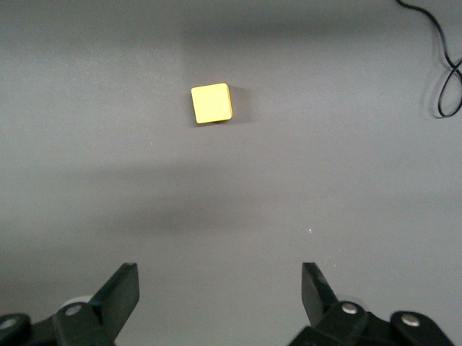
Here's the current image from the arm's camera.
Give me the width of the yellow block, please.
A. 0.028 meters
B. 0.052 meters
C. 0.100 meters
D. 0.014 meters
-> B. 0.052 meters
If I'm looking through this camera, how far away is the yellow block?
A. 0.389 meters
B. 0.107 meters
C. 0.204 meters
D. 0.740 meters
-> A. 0.389 meters
